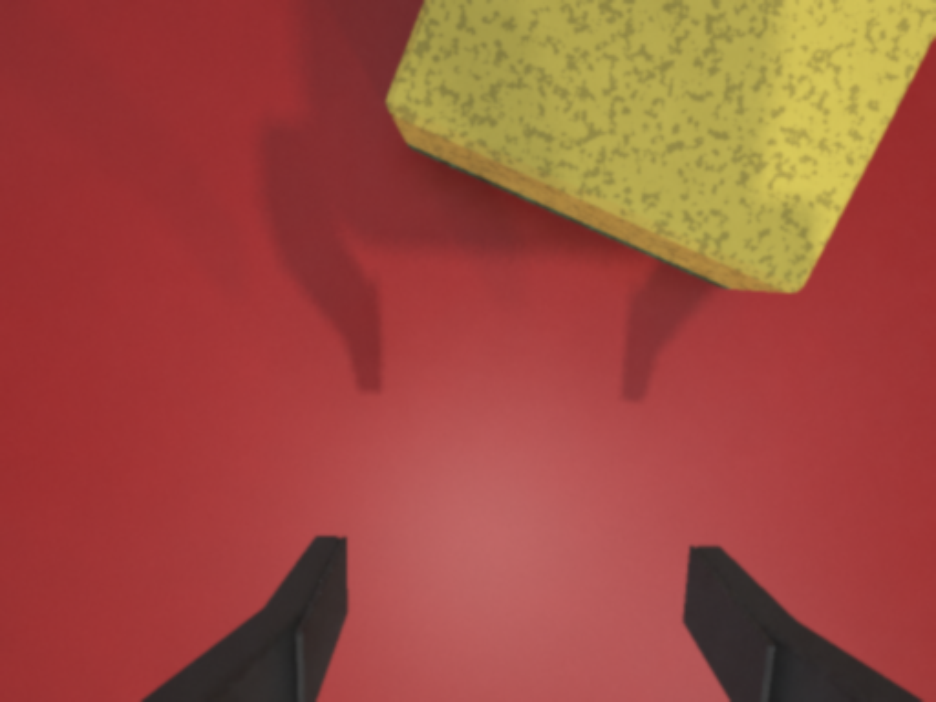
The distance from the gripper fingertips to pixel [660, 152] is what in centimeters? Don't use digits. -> Ten centimetres.
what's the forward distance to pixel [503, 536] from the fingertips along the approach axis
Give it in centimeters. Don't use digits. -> Six centimetres.
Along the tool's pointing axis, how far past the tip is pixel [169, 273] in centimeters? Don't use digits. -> Six centimetres.
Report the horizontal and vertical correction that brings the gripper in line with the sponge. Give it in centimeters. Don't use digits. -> Four centimetres to the right, ten centimetres up.
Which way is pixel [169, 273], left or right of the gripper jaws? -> Left.
